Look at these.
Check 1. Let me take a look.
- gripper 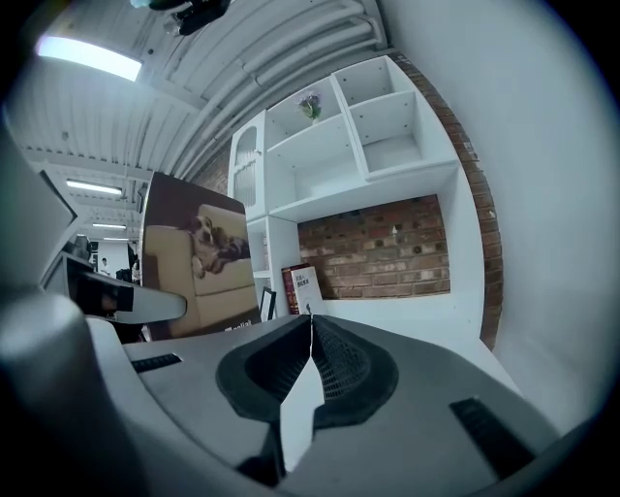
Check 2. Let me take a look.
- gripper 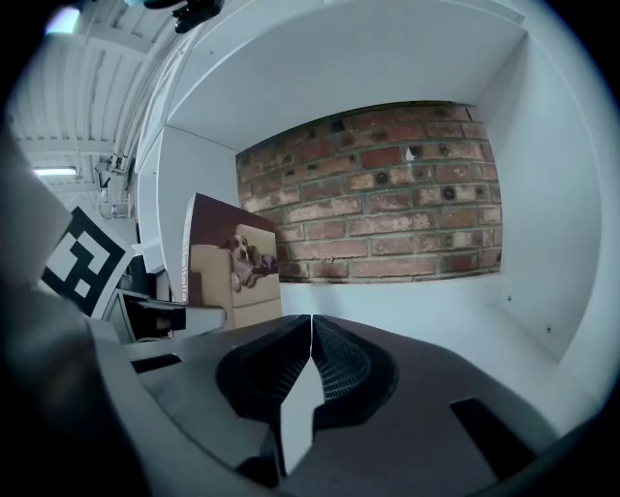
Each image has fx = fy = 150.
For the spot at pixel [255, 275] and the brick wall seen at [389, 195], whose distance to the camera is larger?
brick wall seen at [389, 195]

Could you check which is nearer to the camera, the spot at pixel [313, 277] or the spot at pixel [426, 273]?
spot at pixel [426, 273]

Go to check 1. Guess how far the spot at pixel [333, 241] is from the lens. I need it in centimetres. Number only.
79.0

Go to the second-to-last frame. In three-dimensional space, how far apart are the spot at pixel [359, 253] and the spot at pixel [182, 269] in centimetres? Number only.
70.9

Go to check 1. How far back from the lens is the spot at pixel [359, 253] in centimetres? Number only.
72.4

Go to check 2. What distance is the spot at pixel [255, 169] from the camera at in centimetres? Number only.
47.2

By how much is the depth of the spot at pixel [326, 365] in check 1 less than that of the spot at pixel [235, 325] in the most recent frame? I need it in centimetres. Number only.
9.4

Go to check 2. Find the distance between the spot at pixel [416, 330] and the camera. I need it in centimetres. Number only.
28.9

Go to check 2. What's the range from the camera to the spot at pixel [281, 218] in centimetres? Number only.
46.4

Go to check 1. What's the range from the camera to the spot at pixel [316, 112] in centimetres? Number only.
59.4

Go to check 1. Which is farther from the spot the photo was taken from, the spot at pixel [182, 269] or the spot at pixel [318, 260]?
spot at pixel [318, 260]

